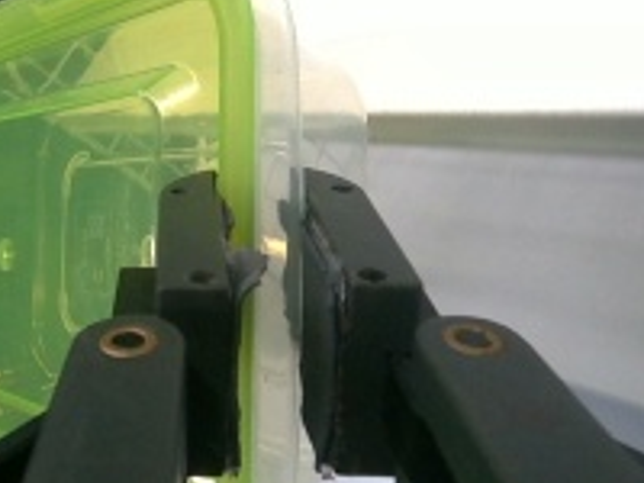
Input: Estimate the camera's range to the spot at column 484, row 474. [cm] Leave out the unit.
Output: 6.0
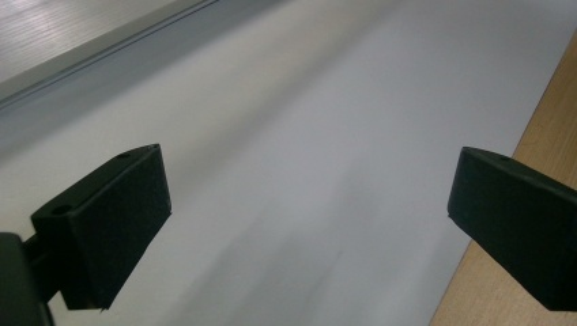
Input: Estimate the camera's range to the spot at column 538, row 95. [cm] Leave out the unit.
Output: 19.9
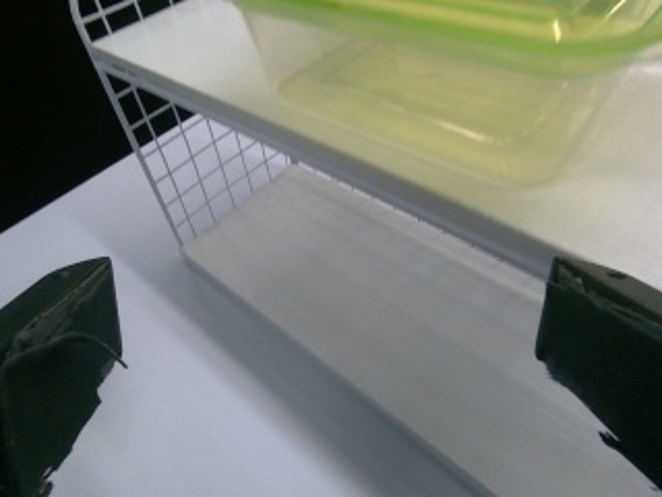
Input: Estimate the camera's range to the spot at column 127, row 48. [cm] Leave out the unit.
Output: 25.8
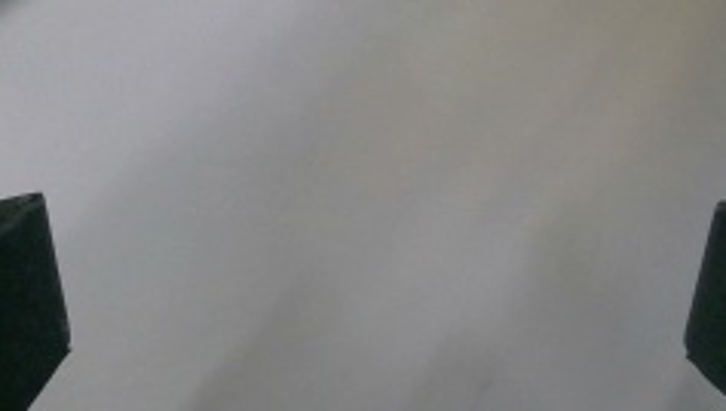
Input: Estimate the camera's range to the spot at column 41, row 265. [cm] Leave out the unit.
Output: 8.9
